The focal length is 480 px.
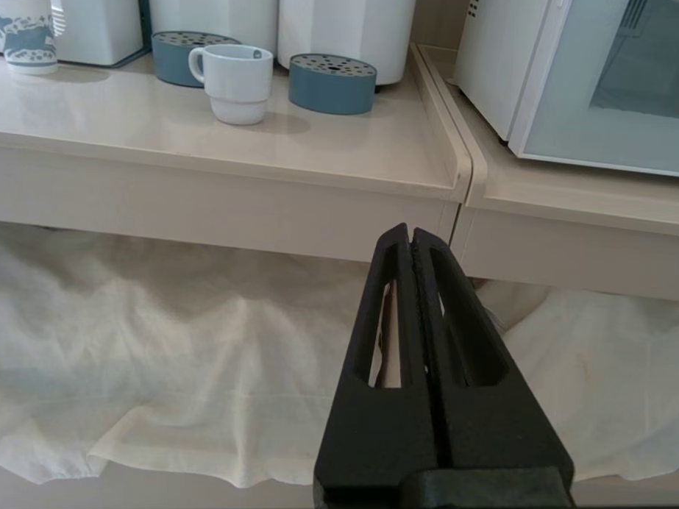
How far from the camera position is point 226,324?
2.405ft

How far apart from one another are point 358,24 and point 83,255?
21.79 inches

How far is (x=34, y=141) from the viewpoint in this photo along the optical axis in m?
0.478

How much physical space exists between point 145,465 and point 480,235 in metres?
0.609

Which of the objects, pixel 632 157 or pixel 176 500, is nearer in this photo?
pixel 632 157

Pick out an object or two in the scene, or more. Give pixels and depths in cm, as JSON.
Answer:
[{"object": "cup", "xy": [235, 83], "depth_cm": 52.9}, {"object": "mini fridge", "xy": [663, 82], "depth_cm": 50.2}]

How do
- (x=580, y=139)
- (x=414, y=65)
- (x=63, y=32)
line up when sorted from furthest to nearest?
(x=414, y=65)
(x=63, y=32)
(x=580, y=139)

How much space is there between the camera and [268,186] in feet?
1.613

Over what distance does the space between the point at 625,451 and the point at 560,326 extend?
0.276m

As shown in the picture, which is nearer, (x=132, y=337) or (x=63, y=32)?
(x=63, y=32)

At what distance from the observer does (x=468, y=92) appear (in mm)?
740

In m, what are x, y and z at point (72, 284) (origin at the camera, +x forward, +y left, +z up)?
(0.764, 0.407, -0.046)

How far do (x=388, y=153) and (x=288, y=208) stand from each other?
0.130m

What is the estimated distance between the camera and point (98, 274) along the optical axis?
759mm

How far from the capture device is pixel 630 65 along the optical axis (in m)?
0.492

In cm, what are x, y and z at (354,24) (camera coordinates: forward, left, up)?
(68.0, -2.3, 32.2)

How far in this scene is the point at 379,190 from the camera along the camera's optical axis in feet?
1.603

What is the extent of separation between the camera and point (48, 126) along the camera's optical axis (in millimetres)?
498
